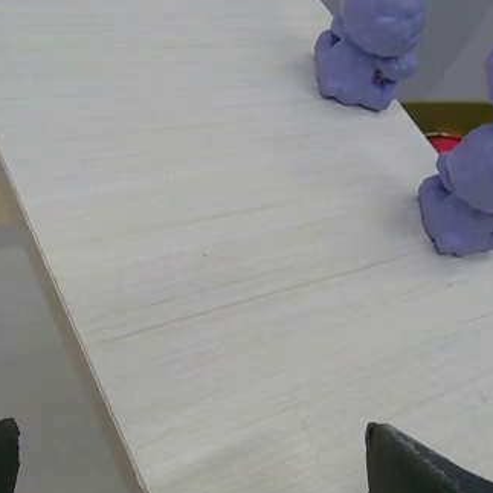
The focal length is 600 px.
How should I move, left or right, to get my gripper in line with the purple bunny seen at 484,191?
right
